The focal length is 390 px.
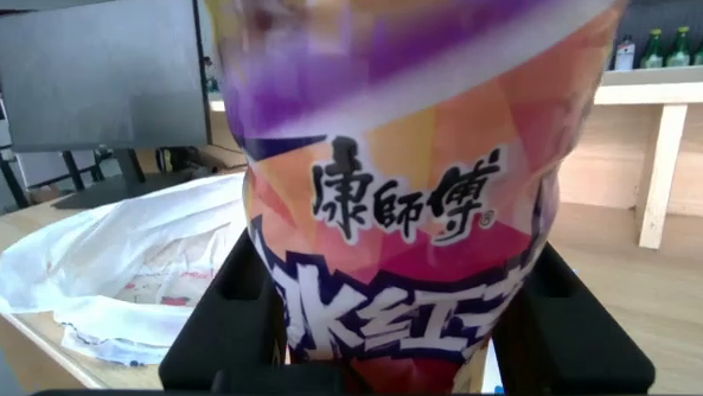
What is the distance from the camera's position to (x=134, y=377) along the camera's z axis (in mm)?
335

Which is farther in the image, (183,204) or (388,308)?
(183,204)

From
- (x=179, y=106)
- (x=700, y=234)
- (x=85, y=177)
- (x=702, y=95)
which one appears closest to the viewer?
(x=702, y=95)

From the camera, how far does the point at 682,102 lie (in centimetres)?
34.7

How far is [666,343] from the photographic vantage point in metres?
0.293

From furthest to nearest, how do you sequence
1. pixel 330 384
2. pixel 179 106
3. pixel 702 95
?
pixel 179 106 → pixel 702 95 → pixel 330 384

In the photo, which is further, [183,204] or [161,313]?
[183,204]

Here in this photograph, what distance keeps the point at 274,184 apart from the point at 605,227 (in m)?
0.512

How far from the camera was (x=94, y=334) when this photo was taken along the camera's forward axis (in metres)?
0.361

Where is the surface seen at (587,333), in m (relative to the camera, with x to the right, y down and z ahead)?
(0.044, 0.026, 0.071)

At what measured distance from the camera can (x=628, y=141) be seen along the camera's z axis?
18.21 inches

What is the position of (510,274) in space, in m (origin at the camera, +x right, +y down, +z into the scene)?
(0.028, 0.014, 0.068)

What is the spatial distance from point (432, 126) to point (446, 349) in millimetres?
46

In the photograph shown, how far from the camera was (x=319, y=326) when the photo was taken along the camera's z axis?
0.237ft

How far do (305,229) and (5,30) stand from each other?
110.4 centimetres

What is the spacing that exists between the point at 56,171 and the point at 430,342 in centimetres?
147.7

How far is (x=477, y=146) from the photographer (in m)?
0.052

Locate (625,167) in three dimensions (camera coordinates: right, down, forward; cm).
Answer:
(34.3, -3.8, 47.6)

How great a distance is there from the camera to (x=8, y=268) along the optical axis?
420 mm

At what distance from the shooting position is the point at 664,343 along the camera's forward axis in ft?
0.963

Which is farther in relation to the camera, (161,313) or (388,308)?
(161,313)

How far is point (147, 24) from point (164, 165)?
1.080ft

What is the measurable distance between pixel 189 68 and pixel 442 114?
2.519 feet
